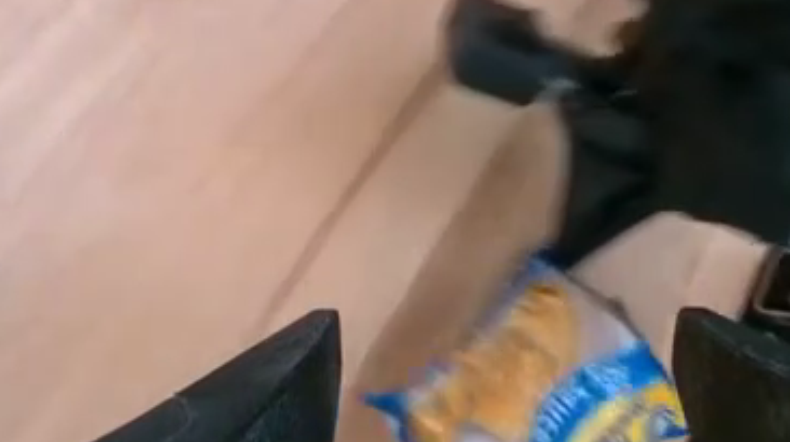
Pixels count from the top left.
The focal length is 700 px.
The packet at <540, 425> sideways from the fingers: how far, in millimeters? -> right: 26 mm
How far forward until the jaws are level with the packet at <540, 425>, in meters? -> 0.13 m
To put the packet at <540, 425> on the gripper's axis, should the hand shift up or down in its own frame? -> down
